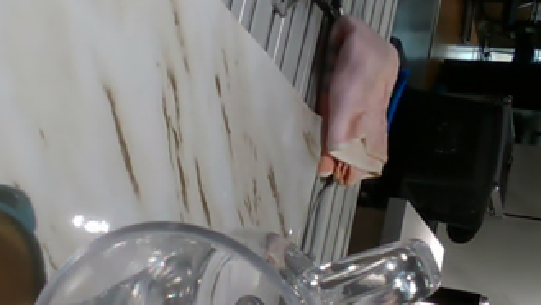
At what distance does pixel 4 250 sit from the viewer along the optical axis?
0.25 metres

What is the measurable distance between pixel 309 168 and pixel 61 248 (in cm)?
45.2

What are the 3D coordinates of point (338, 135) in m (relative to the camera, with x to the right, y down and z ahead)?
(0.076, -0.019, 0.853)

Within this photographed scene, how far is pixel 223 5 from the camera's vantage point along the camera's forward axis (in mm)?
603

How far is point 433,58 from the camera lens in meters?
4.66

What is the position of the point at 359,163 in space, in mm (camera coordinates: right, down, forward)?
(108, 13, 924)

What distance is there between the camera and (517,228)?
10.619 ft

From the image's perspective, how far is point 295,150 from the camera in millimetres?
802

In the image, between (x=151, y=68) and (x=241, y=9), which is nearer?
(x=151, y=68)

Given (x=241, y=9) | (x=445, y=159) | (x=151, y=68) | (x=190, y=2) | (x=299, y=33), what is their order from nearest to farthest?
1. (x=151, y=68)
2. (x=190, y=2)
3. (x=241, y=9)
4. (x=299, y=33)
5. (x=445, y=159)

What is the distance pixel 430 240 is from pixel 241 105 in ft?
6.55

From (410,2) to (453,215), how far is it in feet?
5.38

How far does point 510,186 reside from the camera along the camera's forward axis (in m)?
3.32

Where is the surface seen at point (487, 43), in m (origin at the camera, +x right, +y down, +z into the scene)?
(1.338, -0.673, 4.835)

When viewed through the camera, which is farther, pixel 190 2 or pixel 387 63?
pixel 387 63

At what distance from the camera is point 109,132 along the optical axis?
1.524 ft

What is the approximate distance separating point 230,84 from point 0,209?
0.41m

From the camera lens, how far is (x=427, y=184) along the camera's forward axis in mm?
2689

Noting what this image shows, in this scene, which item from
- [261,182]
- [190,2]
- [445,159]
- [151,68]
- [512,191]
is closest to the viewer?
[151,68]

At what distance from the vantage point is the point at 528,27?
187.90 inches

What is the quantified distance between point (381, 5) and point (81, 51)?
2.291 feet

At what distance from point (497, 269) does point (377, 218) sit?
3.887ft

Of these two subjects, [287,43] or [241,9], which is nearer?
[241,9]
